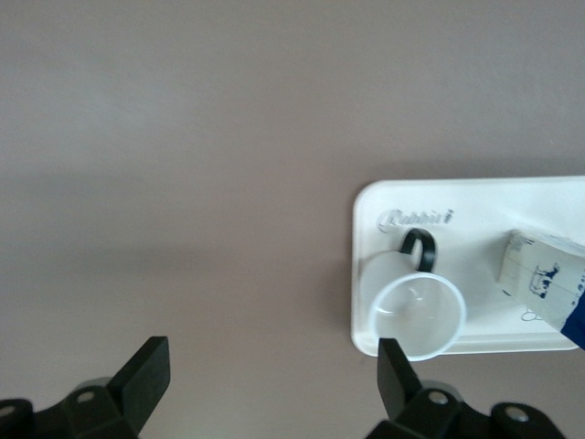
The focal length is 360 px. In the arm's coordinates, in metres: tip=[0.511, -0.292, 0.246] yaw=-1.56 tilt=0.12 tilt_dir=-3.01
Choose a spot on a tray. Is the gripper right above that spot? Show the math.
Tray: pixel (475, 233)
Spot straight below the gripper: (282, 231)
Offset right in the picture ≈ 0.227 m
Offset up in the picture ≈ -0.008 m
Picture right, in the arm's axes = (cos(yaw), sin(yaw)) = (cos(-1.56), sin(-1.56)) = (0.011, -1.000)
Picture up, in the arm's axes = (-sin(yaw), cos(yaw)) = (1.000, 0.011)
Move = offset right × picture right + offset up × picture up = 0.227 × (0.011, -1.000) + (-0.008) × (1.000, 0.011) = (-0.006, -0.227) m
New position = tip + move = (0.511, -0.292) + (-0.006, -0.227) = (0.505, -0.519) m
Length of the move = √((-0.006)² + (-0.227)²) = 0.227 m
Lined up (within 0.02 m)? 0.227 ≥ 0.02, so no
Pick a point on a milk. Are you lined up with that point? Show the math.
Milk: pixel (548, 279)
Spot straight below the gripper: (282, 231)
Offset right in the picture ≈ 0.264 m
Offset up in the picture ≈ -0.038 m
Picture right, in the arm's axes = (cos(yaw), sin(yaw)) = (cos(-1.56), sin(-1.56)) = (0.011, -1.000)
Picture up, in the arm's axes = (-sin(yaw), cos(yaw)) = (1.000, 0.011)
Move = offset right × picture right + offset up × picture up = 0.264 × (0.011, -1.000) + (-0.038) × (1.000, 0.011) = (-0.035, -0.264) m
New position = tip + move = (0.511, -0.292) + (-0.035, -0.264) = (0.476, -0.556) m
Length of the move = √((-0.035)² + (-0.264)²) = 0.266 m
Lined up (within 0.02 m)? 0.266 ≥ 0.02, so no
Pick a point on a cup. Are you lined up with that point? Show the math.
Cup: pixel (416, 312)
Spot straight below the gripper: (282, 231)
Offset right in the picture ≈ 0.159 m
Offset up in the picture ≈ -0.104 m
Picture right, in the arm's axes = (cos(yaw), sin(yaw)) = (cos(-1.56), sin(-1.56)) = (0.011, -1.000)
Picture up, in the arm's axes = (-sin(yaw), cos(yaw)) = (1.000, 0.011)
Move = offset right × picture right + offset up × picture up = 0.159 × (0.011, -1.000) + (-0.104) × (1.000, 0.011) = (-0.102, -0.160) m
New position = tip + move = (0.511, -0.292) + (-0.102, -0.160) = (0.409, -0.452) m
Length of the move = √((-0.102)² + (-0.160)²) = 0.190 m
Lined up (within 0.02 m)? 0.190 ≥ 0.02, so no
